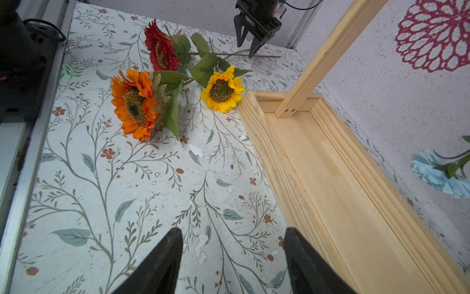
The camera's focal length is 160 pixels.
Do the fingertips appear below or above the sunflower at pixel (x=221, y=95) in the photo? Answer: below
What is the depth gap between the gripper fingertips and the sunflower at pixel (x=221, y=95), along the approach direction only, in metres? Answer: 0.276 m
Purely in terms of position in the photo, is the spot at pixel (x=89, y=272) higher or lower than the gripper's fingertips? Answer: lower
